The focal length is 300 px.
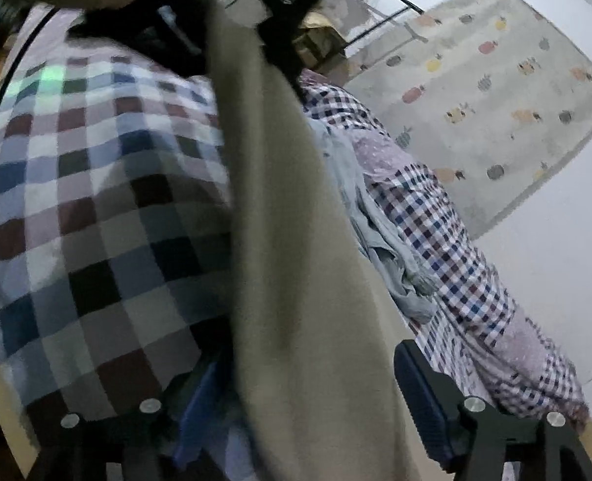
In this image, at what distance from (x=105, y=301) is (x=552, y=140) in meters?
1.741

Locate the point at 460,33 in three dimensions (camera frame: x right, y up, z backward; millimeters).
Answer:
(911, 1229, -1243)

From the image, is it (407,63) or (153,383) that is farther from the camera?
(407,63)

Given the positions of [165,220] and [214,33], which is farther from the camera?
[165,220]

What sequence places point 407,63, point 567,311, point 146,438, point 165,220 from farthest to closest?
point 407,63 → point 567,311 → point 165,220 → point 146,438

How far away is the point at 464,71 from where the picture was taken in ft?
4.103

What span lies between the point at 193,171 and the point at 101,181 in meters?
0.069

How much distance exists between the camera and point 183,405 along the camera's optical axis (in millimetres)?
73

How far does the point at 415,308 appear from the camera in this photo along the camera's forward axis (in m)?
0.448

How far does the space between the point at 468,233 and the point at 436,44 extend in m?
1.095

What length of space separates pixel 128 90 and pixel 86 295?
18.2cm

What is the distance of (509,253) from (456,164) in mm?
500

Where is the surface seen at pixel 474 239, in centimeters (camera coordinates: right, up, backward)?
(83.0, 1.8, -123.9)

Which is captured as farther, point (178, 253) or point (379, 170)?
point (379, 170)

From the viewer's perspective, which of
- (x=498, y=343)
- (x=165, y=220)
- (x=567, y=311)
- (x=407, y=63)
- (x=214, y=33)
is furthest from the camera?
(x=407, y=63)

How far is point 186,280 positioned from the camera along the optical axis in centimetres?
14.6

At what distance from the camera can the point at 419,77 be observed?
1360mm

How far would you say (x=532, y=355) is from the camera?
0.722m

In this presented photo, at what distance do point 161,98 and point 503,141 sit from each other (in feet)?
4.985

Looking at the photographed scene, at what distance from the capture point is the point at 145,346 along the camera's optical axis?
114mm

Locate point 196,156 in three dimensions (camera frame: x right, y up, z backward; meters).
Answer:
(-0.077, 0.065, -0.217)

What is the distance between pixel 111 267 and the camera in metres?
0.127

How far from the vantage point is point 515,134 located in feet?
3.745
